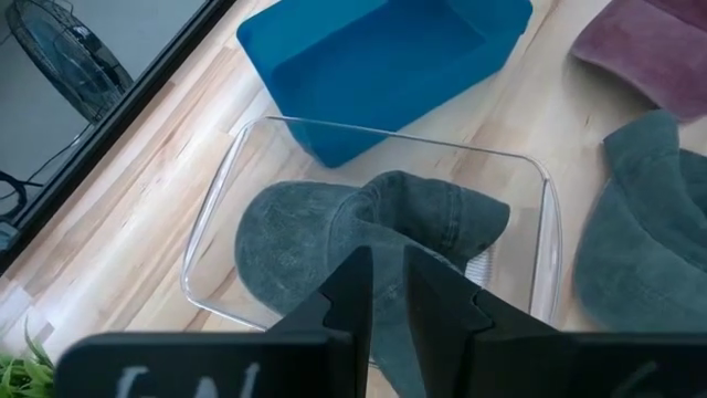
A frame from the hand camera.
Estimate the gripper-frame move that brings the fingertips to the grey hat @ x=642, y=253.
Shift 20.7 cm right, 7.3 cm down and 14.5 cm forward.
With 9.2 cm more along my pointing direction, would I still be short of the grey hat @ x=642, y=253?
Yes.
